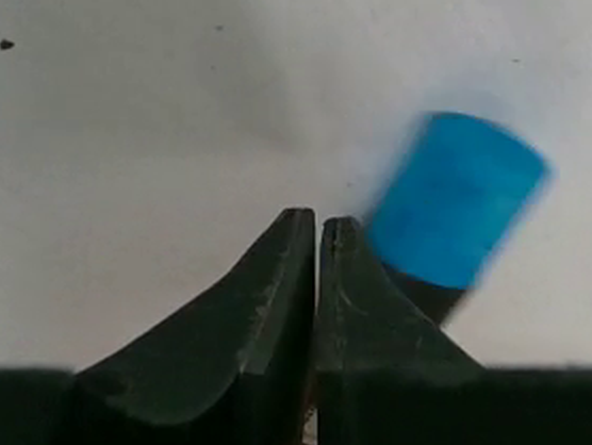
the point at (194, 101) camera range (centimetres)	14.5
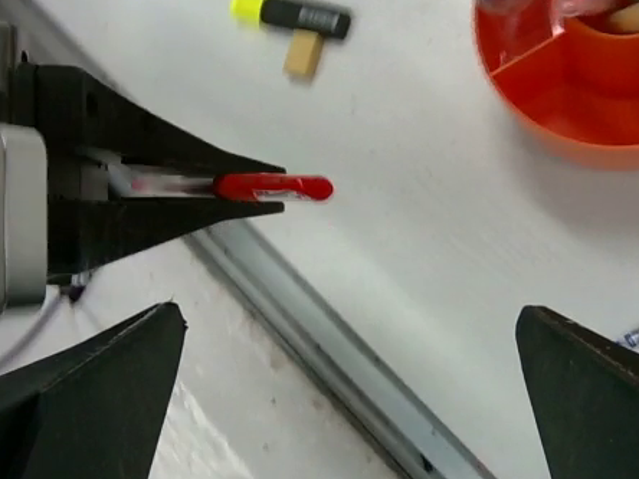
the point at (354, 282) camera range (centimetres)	41.4
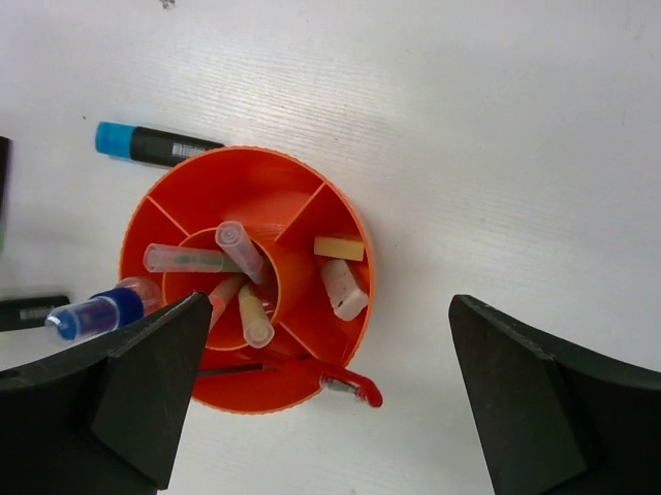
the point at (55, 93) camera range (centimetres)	34.0
